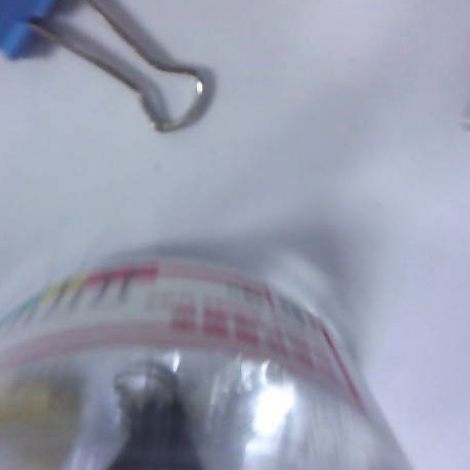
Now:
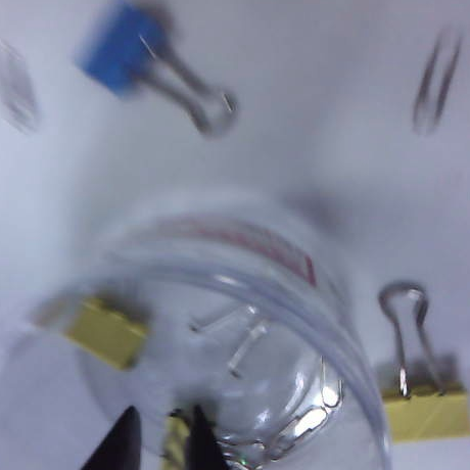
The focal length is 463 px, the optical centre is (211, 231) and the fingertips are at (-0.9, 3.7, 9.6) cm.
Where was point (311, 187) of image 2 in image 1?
[318, 214]
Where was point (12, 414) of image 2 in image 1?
out of view
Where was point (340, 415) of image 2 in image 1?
out of view
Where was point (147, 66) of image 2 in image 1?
[64, 17]
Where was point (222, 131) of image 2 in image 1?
[186, 127]
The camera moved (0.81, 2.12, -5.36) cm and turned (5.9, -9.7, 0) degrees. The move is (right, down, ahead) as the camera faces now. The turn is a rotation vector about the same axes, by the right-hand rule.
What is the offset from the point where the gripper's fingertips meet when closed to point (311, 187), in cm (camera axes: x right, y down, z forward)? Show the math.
In image 1: (318, 214)
Lens distortion: small
Without the rotation = (318, 214) rotated by (-5.9, 9.7, 0) degrees = (405, 262)
Disparity in x = 405 - 311 = 94 px
Pixels from centre = 405 - 211 = 194 px
Depth = (focal length * move right - pixels from centre * move ahead) / disparity = (463 * 0.81 - 194 * (-5.36)) / 94 = (375.03 - (-1039.84)) / 94 = 1414.87 / 94 = 15.1 cm
Right of the camera = (x - centre x) * depth / focal length = (311 - 211) * 15.1 / 463 = 3.3 cm
Down from the camera = (y - centre y) * depth / focal length = (187 - 231) * 15.1 / 463 = -1.4 cm
From the fingertips = (right, down, depth) - fingertips = (3.3, -1.4, 15.1) - (-0.9, 3.7, 9.6) = (4.2, -5.1, 5.5) cm
Would the fingertips close on that exact spot? no
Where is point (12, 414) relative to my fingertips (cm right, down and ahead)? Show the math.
In image 1: out of view, so can't triangulate
Depth ≈ 18.4 cm
Right of the camera = (x - centre x) * depth / focal length = (12 - 211) * 18.4 / 463 = -7.9 cm
Down from the camera = (y - centre y) * depth / focal length = (414 - 231) * 18.4 / 463 = 7.3 cm
From the fingertips = (right, down, depth) - fingertips = (-7.9, 7.3, 18.4) - (-0.9, 3.7, 9.6) = (-7.0, 3.6, 8.8) cm
Would the fingertips close on that exact spot? no
